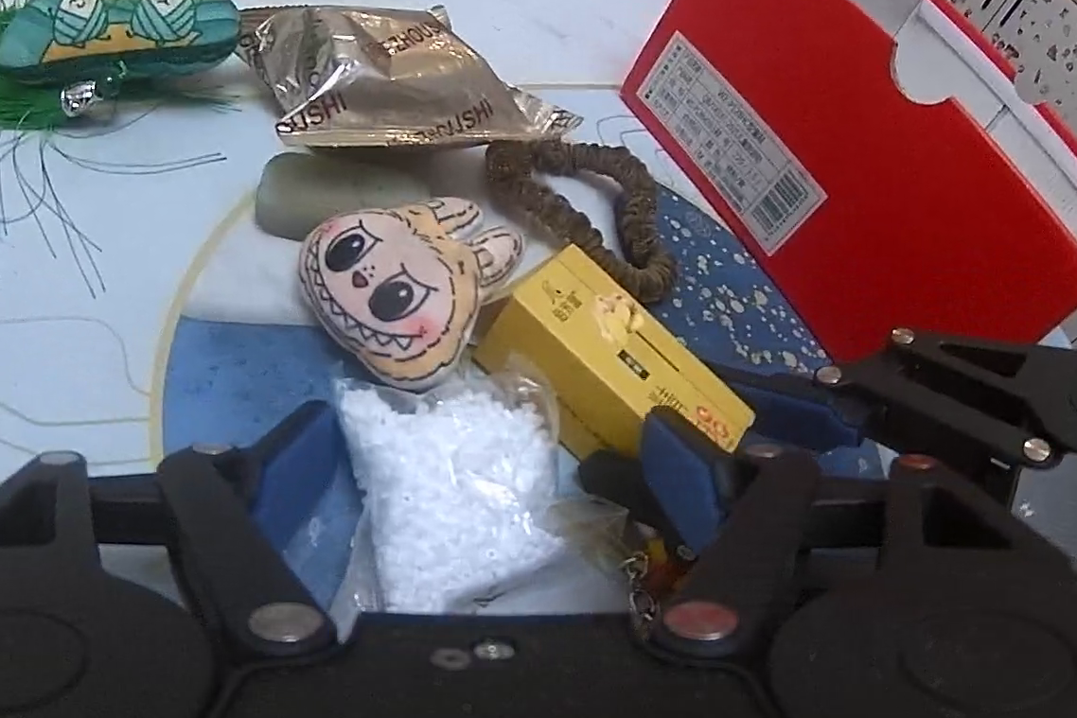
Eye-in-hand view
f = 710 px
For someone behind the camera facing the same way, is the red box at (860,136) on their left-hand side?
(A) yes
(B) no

B

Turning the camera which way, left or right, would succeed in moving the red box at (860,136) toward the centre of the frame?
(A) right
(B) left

A

